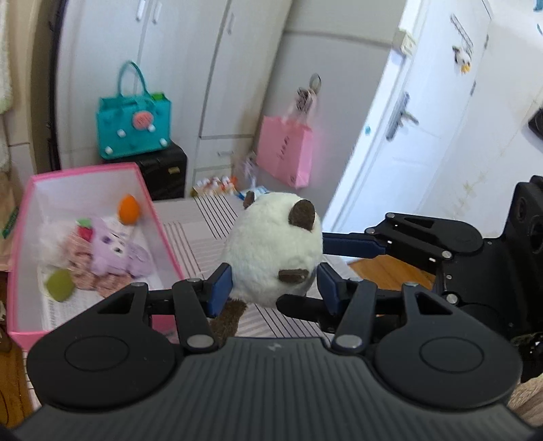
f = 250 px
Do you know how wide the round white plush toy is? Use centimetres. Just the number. 5.4
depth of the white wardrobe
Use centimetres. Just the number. 95.4
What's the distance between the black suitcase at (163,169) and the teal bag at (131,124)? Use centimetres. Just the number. 22.6
